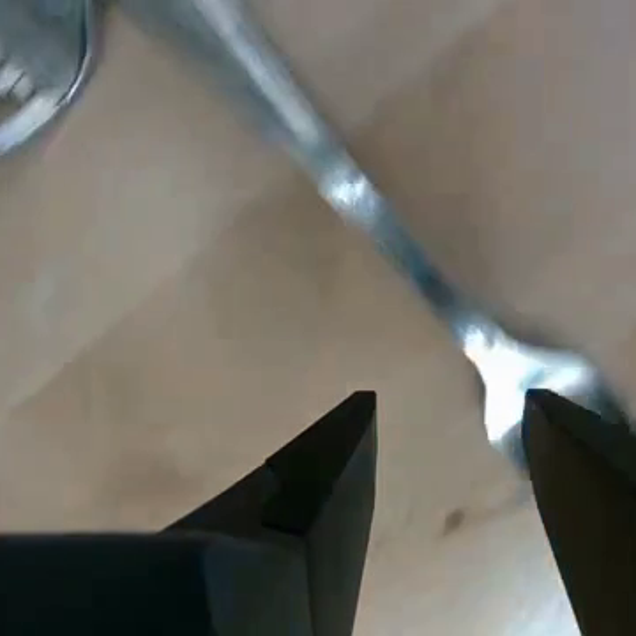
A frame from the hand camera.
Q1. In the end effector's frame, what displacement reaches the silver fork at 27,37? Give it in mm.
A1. 81 millimetres left, 68 millimetres up and 21 millimetres forward in the gripper frame.

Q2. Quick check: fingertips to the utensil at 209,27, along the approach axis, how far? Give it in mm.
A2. Around 21 millimetres forward.

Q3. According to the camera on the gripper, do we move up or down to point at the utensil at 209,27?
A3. Shift up.

